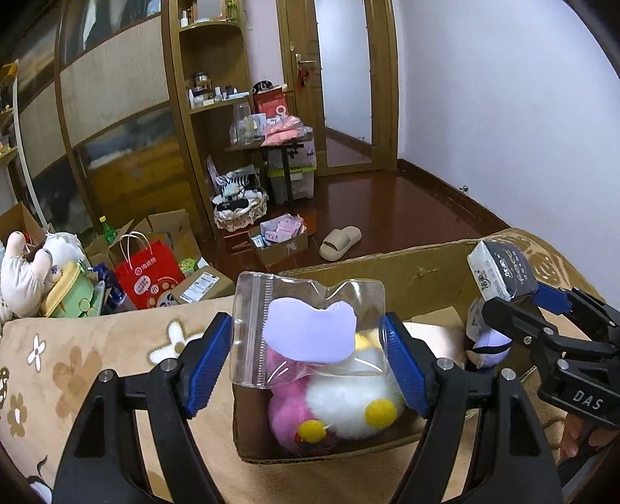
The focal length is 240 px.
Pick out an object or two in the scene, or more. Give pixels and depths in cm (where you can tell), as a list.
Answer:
- clear zip bag (305,330)
- red paper bag (149,271): 71.1 cm
- slipper (341,242): 103.2 cm
- open cardboard box (387,271): 21.2 cm

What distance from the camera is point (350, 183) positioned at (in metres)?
1.772

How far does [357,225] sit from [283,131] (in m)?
0.660

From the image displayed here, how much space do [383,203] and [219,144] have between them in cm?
108.0

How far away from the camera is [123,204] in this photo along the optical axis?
1.043 m

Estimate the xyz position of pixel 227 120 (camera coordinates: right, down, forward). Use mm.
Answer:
(-419, -705, 1082)

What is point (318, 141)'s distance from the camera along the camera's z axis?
168.0 cm

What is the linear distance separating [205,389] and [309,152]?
1.408 meters

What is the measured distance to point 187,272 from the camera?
0.856m

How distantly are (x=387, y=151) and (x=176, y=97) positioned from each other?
168.2 centimetres

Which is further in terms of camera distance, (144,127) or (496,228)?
(496,228)

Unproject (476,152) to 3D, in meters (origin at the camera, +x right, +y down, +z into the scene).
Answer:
(1.049, -0.623, 1.097)

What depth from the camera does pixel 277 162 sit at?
1.345 meters

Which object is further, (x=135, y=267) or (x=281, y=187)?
(x=281, y=187)

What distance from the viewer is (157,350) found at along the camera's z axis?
25.6 centimetres

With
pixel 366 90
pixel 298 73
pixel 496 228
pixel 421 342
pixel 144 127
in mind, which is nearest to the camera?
pixel 421 342

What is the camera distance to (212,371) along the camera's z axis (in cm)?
8.0

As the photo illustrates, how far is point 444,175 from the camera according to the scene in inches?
57.87
